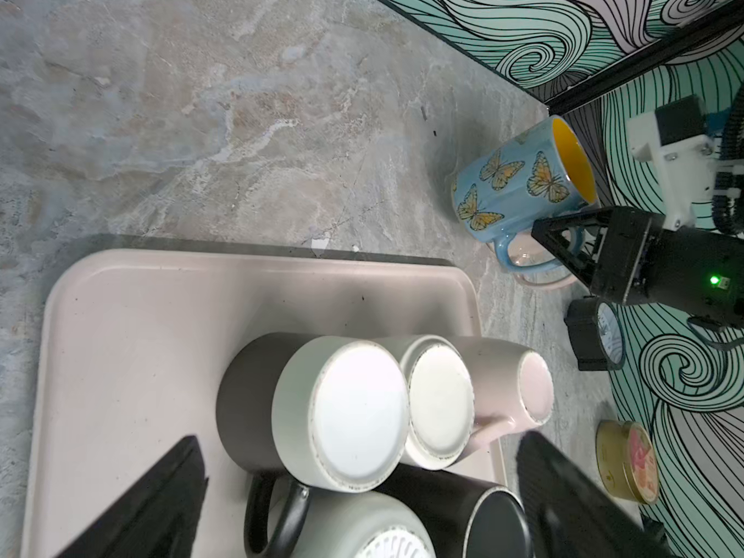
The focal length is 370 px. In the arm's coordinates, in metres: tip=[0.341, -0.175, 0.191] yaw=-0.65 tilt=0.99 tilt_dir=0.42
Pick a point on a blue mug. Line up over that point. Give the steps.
Blue mug: at (513, 195)
Spot straight below the gripper: (182, 415)
Error right in the image ≈ 0.241 m
Error up in the image ≈ 0.171 m
Image right, in the arm's axes = (cos(yaw), sin(yaw)) = (cos(-0.65), sin(-0.65)) = (0.796, -0.605)
Image up, in the arm's axes = (-sin(yaw), cos(yaw)) = (0.605, 0.796)
Move = error right * image right + error up * image up = 0.241 * (0.796, -0.605) + 0.171 * (0.605, 0.796) = (0.295, -0.010) m
New position = tip + move = (0.341, -0.175) + (0.295, -0.010) = (0.636, -0.185) m
Length of the move = sqrt(0.295^2 + (-0.010)^2) = 0.295 m
Lined up before moving (within 0.02 m)? 0.295 >= 0.02, so no
